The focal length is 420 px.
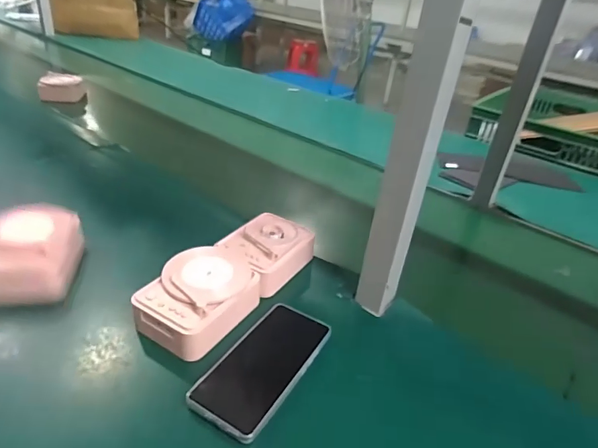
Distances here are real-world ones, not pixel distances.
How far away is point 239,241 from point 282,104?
1166 mm

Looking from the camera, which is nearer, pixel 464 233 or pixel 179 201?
pixel 464 233

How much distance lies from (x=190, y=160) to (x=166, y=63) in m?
1.113

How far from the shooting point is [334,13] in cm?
161.5

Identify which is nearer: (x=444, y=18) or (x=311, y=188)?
(x=444, y=18)

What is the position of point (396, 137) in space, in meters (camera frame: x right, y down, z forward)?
(0.103, -0.091, 0.436)

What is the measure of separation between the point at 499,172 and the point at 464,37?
49.7 cm

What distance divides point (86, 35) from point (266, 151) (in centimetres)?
110.6

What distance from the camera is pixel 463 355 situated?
70.0 centimetres

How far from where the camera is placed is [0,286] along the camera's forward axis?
49.7 cm

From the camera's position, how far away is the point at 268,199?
1.028 metres

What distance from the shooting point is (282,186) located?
3.369 feet

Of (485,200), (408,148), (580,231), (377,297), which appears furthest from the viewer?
(580,231)

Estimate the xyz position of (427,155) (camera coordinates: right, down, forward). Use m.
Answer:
(0.134, -0.071, 0.428)

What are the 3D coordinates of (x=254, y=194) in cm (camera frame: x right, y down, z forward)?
(-10.8, -7.2, 101.9)

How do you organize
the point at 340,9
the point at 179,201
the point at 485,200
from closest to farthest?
the point at 485,200 → the point at 179,201 → the point at 340,9

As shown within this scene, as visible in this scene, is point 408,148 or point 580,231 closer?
point 408,148

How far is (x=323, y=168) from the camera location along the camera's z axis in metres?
1.629

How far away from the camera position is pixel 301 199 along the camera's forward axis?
1035 millimetres

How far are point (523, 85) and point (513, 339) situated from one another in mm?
436

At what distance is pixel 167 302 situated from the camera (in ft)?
1.504

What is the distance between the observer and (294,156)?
1669 millimetres

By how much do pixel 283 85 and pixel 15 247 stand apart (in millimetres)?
1297
